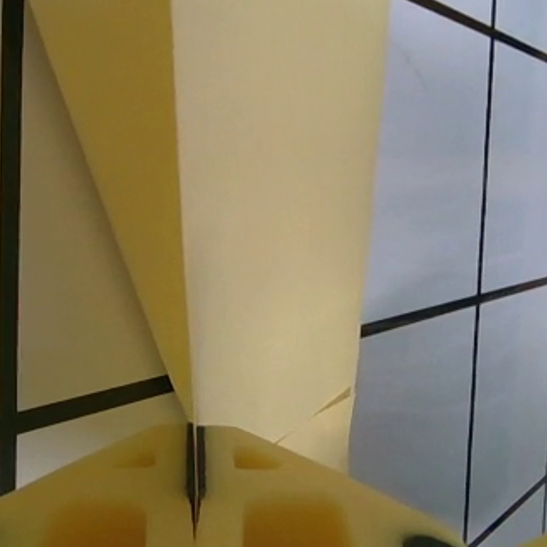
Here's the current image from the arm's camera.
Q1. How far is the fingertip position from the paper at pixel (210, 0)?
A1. About 8.4 cm.

